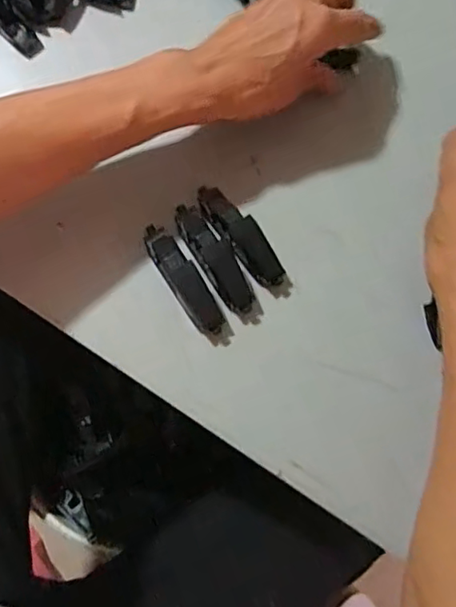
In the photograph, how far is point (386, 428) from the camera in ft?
1.161

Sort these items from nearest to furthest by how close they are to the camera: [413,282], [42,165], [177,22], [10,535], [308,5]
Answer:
[42,165] < [308,5] < [413,282] < [177,22] < [10,535]

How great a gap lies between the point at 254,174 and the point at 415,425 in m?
0.193

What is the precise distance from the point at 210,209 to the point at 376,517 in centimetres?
21.4

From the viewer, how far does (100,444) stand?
20.95 inches

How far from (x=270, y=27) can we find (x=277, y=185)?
10.1 cm

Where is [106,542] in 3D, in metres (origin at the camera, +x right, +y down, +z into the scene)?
(-0.113, 0.220, 0.513)

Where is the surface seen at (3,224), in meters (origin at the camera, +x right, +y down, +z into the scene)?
(-0.150, -0.053, 0.356)

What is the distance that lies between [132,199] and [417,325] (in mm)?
204

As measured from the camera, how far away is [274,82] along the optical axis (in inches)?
13.32

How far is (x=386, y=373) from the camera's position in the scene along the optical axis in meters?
0.363

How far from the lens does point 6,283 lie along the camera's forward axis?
354 millimetres

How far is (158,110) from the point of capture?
31.6 centimetres

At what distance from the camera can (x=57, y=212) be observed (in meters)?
0.364

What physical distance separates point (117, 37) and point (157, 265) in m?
0.185

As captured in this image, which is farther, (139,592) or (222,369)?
(139,592)

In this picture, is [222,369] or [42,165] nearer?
[42,165]

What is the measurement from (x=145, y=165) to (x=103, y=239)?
6.0 cm

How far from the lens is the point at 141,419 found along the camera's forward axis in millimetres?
545

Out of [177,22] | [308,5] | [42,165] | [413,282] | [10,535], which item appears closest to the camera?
[42,165]

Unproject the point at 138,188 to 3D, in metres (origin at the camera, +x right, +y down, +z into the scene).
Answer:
(-0.062, -0.079, 0.371)

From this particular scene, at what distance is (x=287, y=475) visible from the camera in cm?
34.8

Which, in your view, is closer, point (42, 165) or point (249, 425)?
point (42, 165)
